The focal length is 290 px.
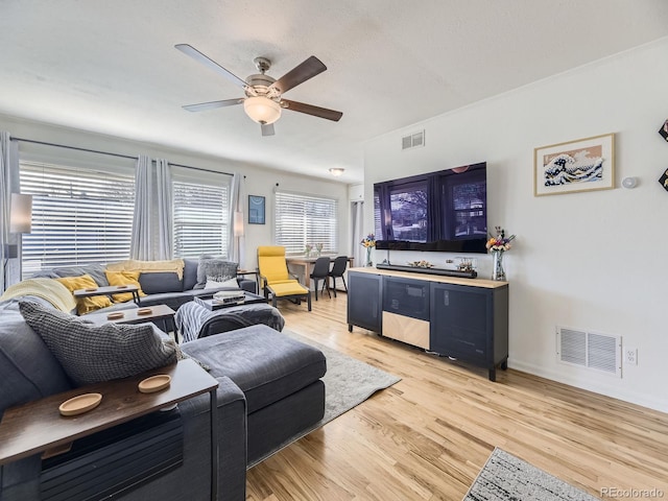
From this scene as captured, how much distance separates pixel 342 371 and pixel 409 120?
2.81 m

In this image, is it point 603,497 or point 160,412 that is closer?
point 160,412

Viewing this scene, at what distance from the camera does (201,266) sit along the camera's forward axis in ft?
14.3

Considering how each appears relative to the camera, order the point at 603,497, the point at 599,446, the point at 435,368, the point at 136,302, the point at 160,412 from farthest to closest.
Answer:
1. the point at 136,302
2. the point at 435,368
3. the point at 599,446
4. the point at 603,497
5. the point at 160,412

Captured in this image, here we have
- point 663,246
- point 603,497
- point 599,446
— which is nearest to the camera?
point 603,497

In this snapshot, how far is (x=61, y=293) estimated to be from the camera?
2.83 m

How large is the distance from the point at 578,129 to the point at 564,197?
1.80 feet

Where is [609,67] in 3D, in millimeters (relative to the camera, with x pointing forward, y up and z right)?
(2219, 1406, 2111)

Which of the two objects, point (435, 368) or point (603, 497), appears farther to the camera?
point (435, 368)

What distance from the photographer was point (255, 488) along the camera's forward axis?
142 cm

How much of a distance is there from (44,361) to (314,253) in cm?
550

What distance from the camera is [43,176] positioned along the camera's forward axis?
3.52 m

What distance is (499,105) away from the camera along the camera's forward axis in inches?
110

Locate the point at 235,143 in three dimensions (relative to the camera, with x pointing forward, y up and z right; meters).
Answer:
(4.12, 1.53, -1.41)

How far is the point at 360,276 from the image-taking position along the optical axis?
11.7ft

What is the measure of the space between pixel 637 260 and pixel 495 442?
5.60 feet

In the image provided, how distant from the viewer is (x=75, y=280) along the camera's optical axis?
3252 mm

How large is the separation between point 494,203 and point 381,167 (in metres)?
1.53

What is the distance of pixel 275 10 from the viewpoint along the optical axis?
5.65 feet

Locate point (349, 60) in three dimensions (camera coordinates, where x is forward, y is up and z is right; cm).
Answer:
(219, 144, 11)

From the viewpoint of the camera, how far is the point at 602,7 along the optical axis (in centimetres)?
170

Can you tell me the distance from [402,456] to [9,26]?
361cm

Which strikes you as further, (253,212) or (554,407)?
(253,212)
